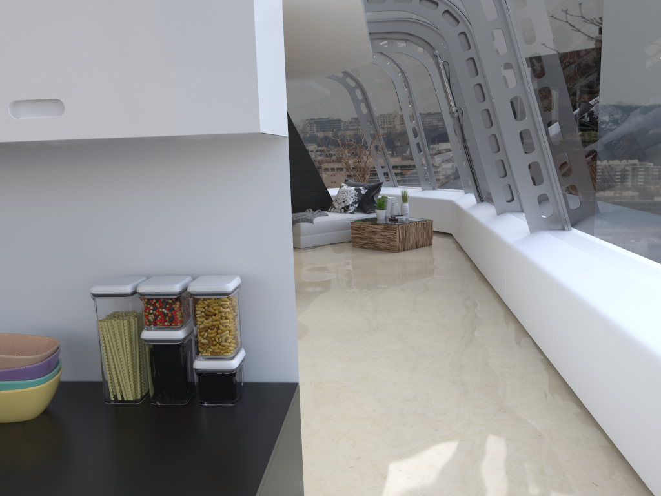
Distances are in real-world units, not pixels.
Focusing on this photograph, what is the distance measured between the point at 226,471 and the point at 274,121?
29.7 inches

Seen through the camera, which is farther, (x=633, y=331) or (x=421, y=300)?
(x=421, y=300)

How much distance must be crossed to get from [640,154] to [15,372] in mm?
3145

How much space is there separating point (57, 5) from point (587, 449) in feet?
9.41

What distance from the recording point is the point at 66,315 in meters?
1.62

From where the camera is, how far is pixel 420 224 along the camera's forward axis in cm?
875

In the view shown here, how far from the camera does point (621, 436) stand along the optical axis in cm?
266

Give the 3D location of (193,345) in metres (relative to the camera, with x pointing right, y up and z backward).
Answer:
(-0.36, -0.26, -1.51)

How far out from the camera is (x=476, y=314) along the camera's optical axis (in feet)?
17.0

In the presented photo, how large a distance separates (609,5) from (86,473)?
124 inches

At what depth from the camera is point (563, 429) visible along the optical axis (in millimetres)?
3014

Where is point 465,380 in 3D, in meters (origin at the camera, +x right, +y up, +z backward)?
(0.87, -0.86, -3.70)

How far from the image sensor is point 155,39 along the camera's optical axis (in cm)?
113

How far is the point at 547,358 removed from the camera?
4.03m

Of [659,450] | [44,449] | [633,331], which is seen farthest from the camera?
[633,331]

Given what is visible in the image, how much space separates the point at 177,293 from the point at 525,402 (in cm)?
259

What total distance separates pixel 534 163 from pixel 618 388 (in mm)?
3289

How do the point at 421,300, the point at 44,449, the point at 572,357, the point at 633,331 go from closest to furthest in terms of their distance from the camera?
the point at 44,449 → the point at 633,331 → the point at 572,357 → the point at 421,300

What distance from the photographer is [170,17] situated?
112cm

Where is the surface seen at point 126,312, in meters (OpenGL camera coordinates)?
(-0.51, -0.16, -1.43)

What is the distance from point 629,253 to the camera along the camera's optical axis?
3.78 meters

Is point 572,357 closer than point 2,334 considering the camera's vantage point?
No

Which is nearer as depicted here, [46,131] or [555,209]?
[46,131]
